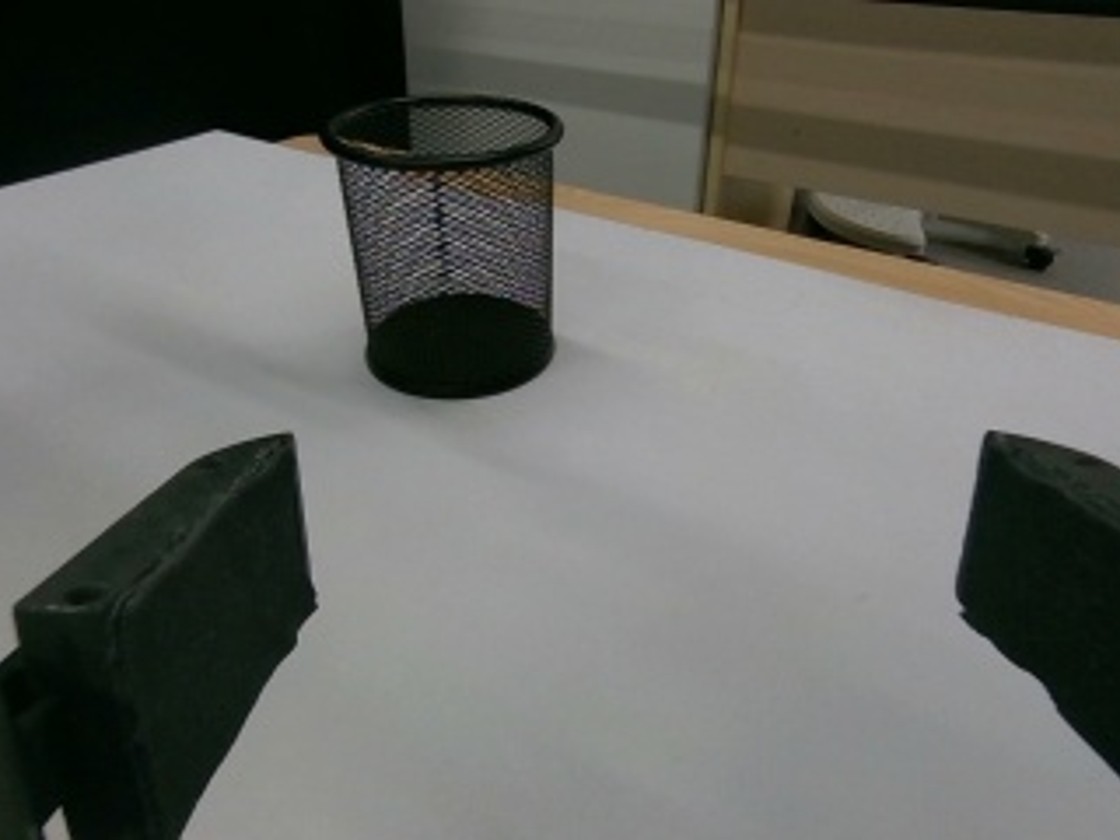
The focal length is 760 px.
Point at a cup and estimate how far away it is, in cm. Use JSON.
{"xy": [449, 239], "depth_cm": 27.0}
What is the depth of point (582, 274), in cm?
40.9
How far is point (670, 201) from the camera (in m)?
1.552
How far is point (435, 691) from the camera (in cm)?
19.7
